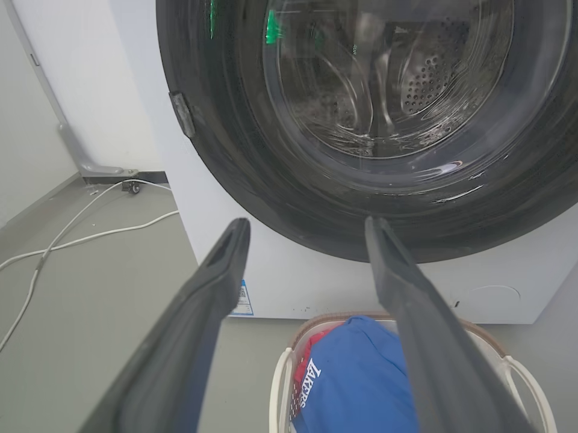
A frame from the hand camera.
The estimated depth of the spot at x=530, y=158 from the camera is 30.2 centimetres.
From the lens, the spot at x=162, y=186 is about 112.0 centimetres away.
The real-world distance between the spot at x=524, y=110 and the spot at x=55, y=328 is approximately 92.1 centimetres.
Measured from the camera, the farther of the spot at x=524, y=110 and the spot at x=196, y=172 is the spot at x=196, y=172.
From where the picture was taken, the spot at x=55, y=328 is about 66.6 centimetres away.
